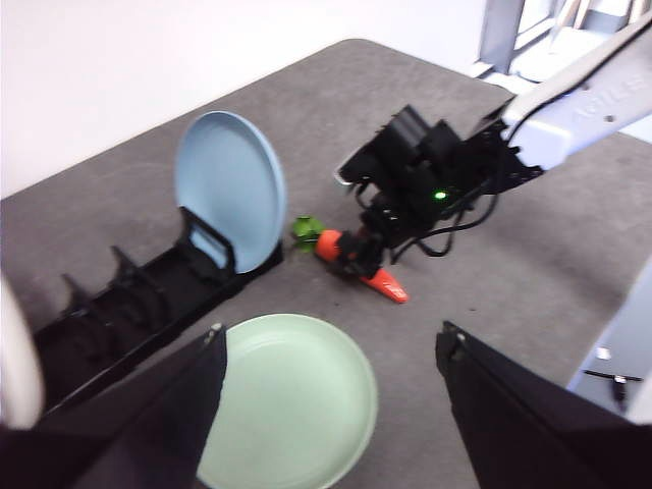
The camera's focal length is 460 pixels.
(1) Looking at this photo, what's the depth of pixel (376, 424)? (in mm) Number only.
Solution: 475
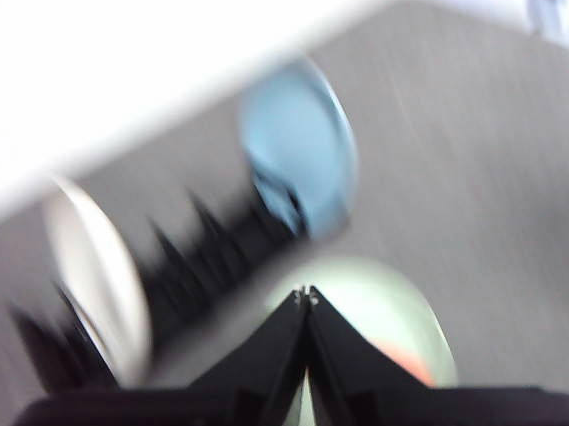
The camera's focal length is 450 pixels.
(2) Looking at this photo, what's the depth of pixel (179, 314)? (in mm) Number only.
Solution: 566
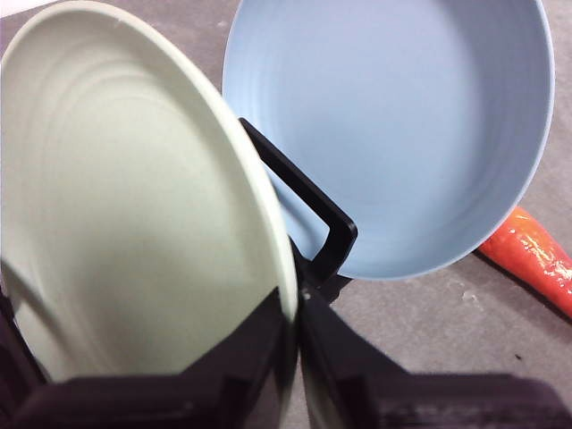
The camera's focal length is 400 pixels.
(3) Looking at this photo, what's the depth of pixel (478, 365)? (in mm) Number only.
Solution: 265
